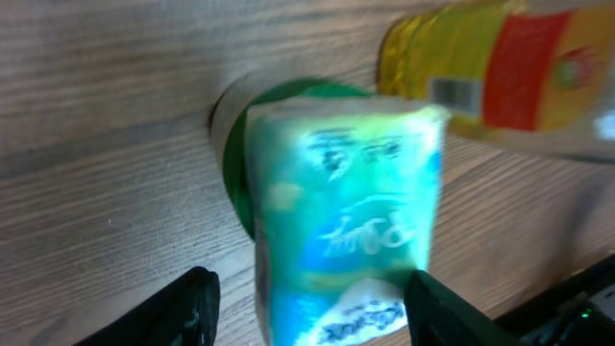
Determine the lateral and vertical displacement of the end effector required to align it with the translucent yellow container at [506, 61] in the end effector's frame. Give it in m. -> right: 0.08 meters and up: 0.06 meters
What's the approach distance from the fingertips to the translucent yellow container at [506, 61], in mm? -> 53 millimeters
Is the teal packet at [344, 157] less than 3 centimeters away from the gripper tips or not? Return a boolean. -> false
